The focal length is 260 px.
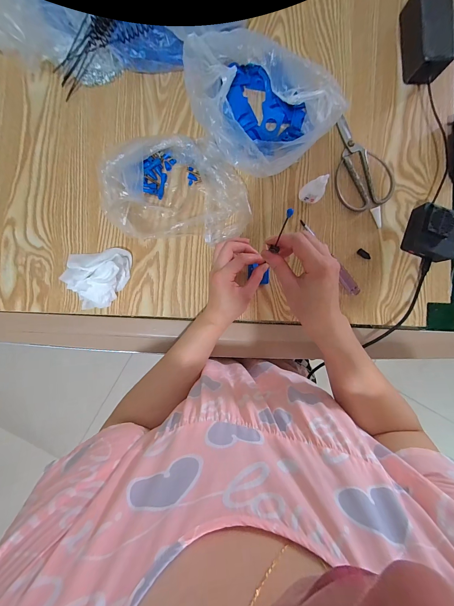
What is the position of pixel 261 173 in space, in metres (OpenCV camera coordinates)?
(0.055, -0.206, 0.414)

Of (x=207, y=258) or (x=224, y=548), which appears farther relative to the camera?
(x=207, y=258)

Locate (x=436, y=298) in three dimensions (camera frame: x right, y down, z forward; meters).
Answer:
(0.361, -0.008, 0.450)

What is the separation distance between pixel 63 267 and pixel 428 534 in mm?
523

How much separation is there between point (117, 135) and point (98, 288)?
10.13 inches

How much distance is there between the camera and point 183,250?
1.416ft

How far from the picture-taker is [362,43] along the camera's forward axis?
1.491 feet

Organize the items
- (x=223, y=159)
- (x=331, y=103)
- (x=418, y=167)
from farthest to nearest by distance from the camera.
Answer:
1. (x=418, y=167)
2. (x=223, y=159)
3. (x=331, y=103)

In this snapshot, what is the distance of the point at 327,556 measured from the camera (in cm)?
17.6

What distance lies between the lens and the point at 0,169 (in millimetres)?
422

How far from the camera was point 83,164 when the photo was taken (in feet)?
1.41

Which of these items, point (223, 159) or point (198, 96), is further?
point (223, 159)

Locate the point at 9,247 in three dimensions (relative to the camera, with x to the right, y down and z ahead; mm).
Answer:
(-348, -89, 419)

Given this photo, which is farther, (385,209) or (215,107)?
(385,209)

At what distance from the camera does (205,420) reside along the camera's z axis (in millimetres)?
284

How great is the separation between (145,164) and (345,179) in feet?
1.09

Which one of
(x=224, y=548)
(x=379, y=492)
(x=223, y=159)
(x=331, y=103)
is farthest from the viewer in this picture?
(x=223, y=159)

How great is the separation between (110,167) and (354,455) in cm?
44.7

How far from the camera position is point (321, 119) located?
1.230 feet

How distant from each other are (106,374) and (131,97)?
912 millimetres

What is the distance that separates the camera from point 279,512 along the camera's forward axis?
0.665 feet

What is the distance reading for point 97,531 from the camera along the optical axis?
183 mm

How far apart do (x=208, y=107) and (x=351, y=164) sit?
0.25 m
